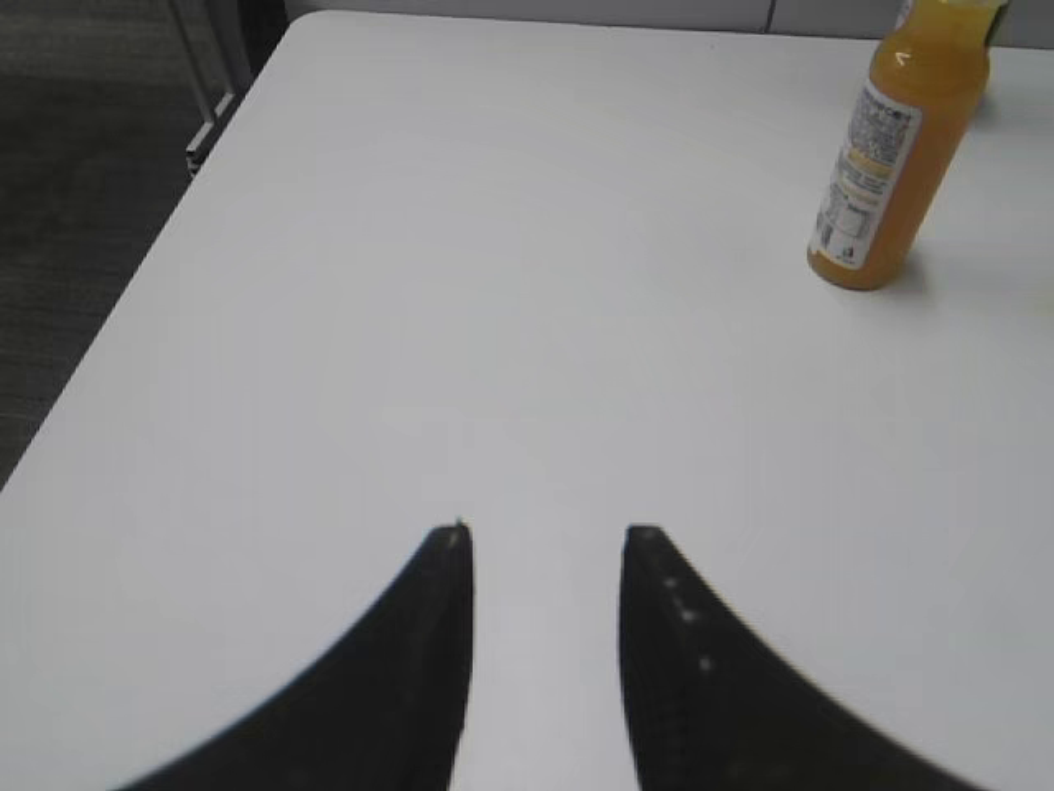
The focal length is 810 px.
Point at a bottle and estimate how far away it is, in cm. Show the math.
Location: (928, 78)
Edges: (851, 116), (953, 154)
Size in the image = sqrt((953 - 851)**2 + (154 - 116)**2) = 109 px
Real size ~ 5.2 cm
Depth = focal length * real size / size in the image = 810 * 5.2 / 109 = 38.6 cm
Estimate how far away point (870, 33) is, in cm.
64.6
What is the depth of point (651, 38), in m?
0.666
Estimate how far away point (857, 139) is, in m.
0.419
